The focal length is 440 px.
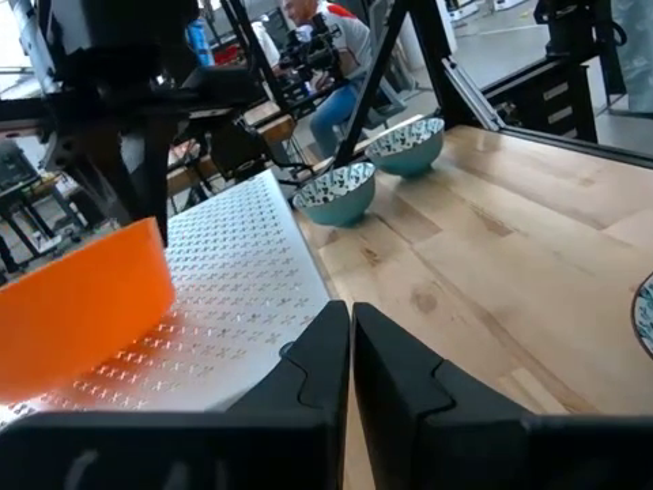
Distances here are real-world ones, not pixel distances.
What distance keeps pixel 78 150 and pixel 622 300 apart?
0.354 meters

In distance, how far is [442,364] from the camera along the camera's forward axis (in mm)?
74

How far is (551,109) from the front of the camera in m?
0.797

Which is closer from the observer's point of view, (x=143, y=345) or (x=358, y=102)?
(x=143, y=345)

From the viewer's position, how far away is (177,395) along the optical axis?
179 millimetres

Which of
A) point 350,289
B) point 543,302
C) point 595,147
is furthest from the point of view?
point 595,147

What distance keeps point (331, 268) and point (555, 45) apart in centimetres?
62.4

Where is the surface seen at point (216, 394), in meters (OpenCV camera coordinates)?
(-0.042, 0.058, 0.168)

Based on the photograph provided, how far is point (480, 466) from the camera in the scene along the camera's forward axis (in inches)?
1.78

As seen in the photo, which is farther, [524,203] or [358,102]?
[358,102]

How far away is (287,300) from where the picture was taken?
0.674 feet

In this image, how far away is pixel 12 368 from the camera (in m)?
0.168

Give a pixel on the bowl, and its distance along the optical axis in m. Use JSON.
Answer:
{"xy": [56, 320], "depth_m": 0.170}

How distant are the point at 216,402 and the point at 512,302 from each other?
0.259 m

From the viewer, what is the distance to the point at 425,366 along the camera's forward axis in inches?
2.84

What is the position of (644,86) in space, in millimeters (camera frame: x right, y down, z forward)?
(1753, -875, 2456)

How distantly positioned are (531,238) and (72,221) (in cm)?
488.7

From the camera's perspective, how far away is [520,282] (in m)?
0.360
